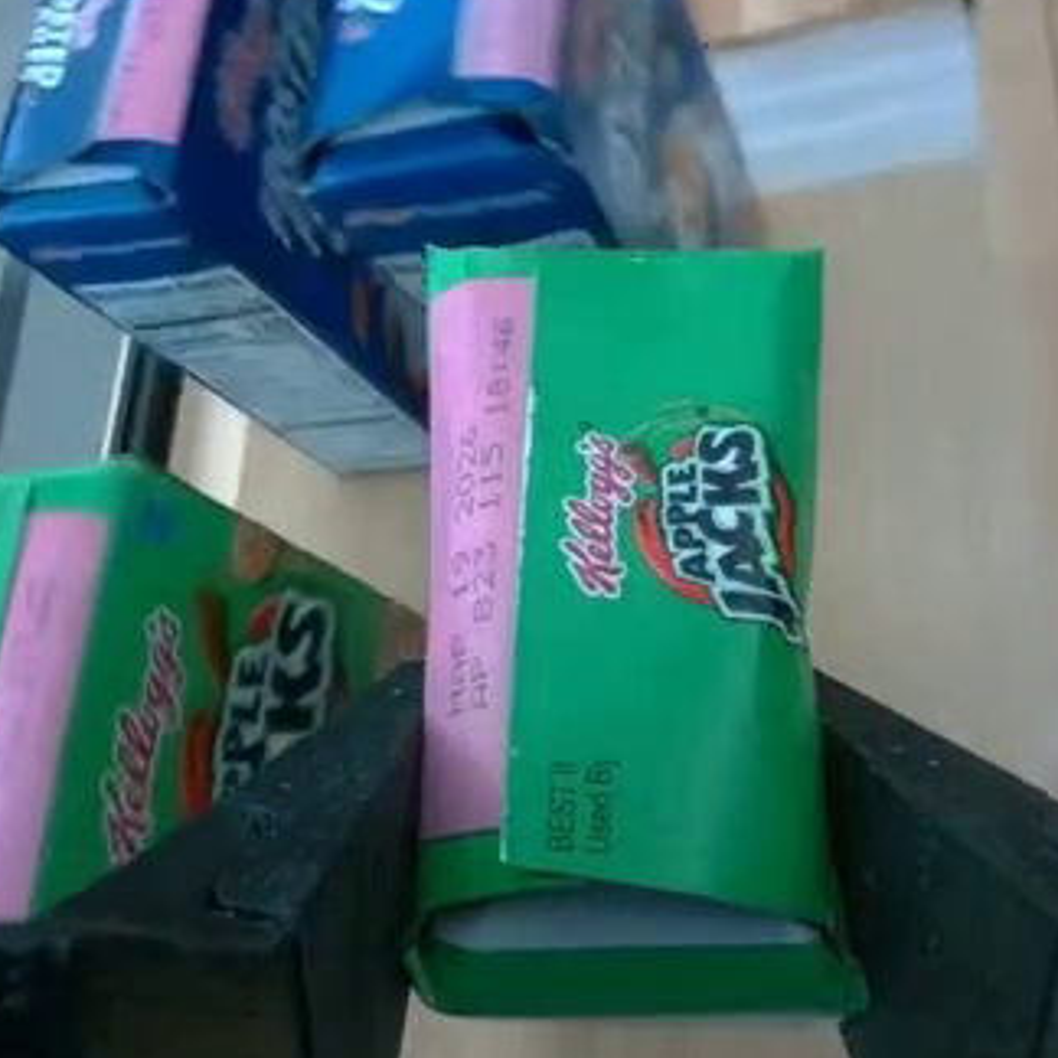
> Hey, which is nearer the camera, the green cereal box near x=625, y=873 or the blue box near x=148, y=204?
The green cereal box
> How much is the distance from the blue box near x=148, y=204 to the green cereal box near x=625, y=873?
5.1 in
> How far does the green cereal box near x=625, y=873 extend at its longest?
2.8 in
> Does the green cereal box near x=625, y=873 surpass 2 in in width? (Y/N)
N
